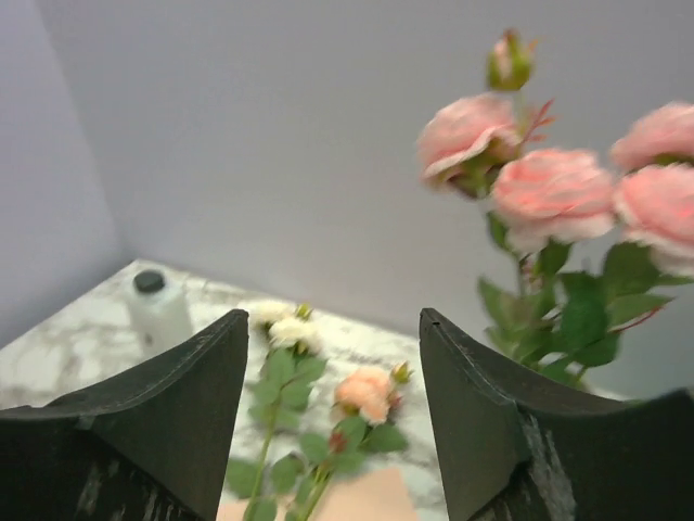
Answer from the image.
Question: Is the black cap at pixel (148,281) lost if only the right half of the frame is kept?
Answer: yes

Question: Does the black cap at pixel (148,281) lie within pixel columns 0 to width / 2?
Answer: yes

